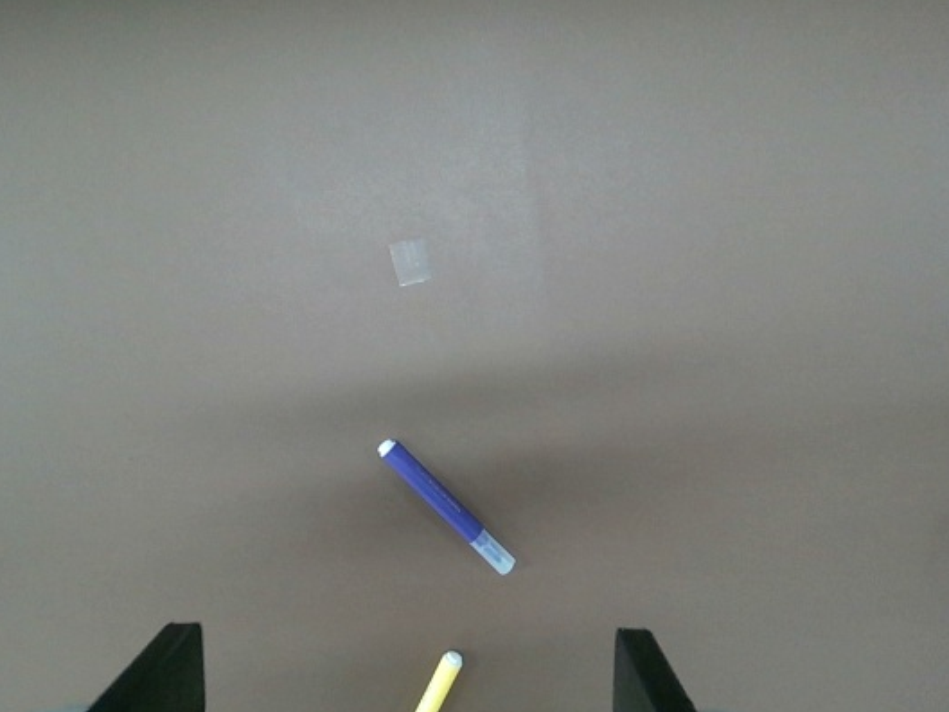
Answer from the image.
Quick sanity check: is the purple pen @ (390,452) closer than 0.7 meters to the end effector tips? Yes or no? yes
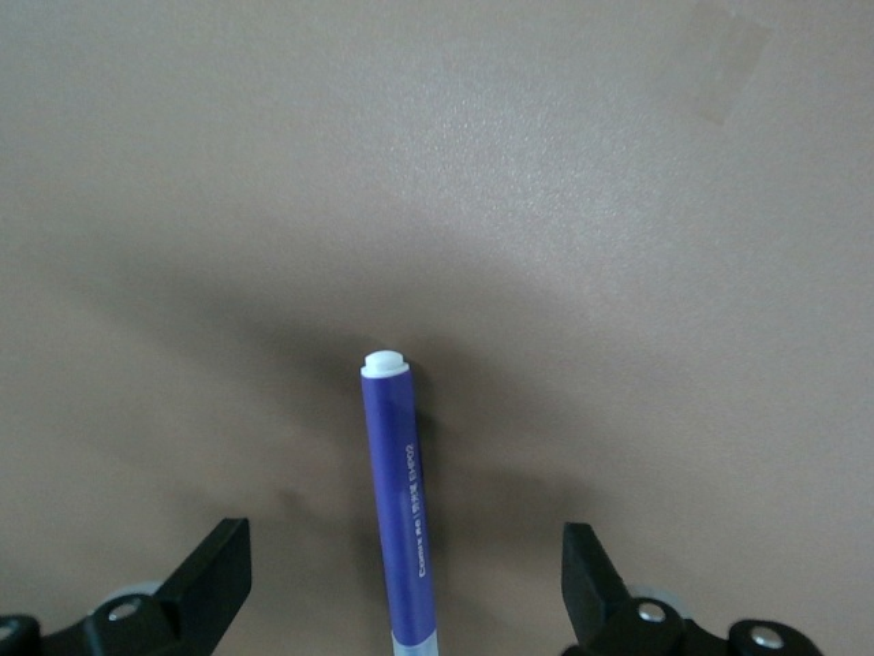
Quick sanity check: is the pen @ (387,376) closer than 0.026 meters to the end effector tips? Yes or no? no
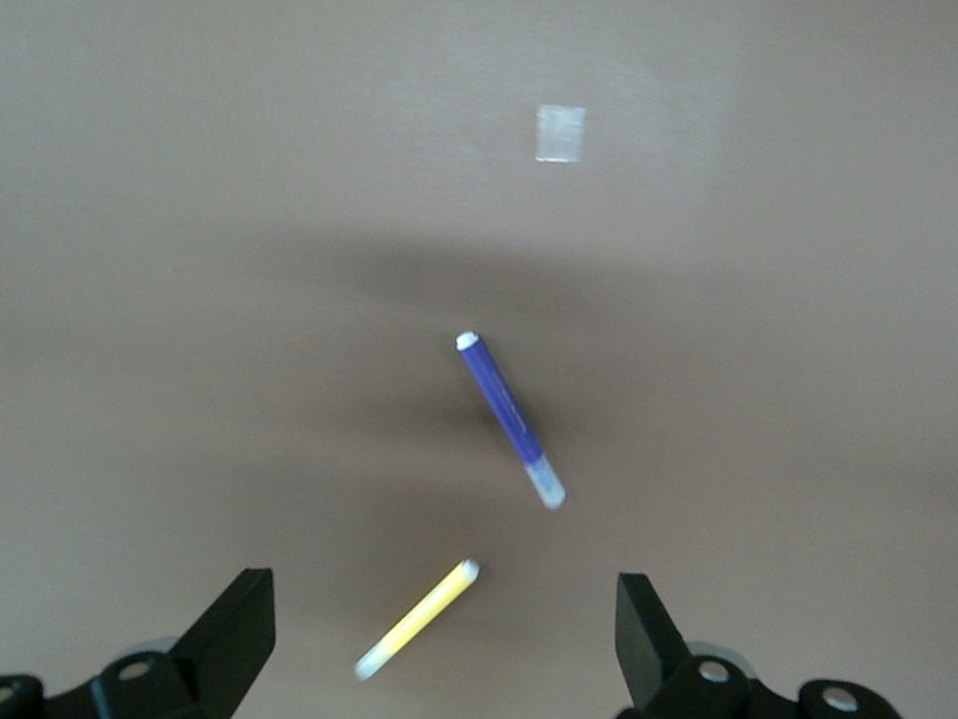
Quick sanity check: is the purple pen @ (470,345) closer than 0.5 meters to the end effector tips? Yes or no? yes
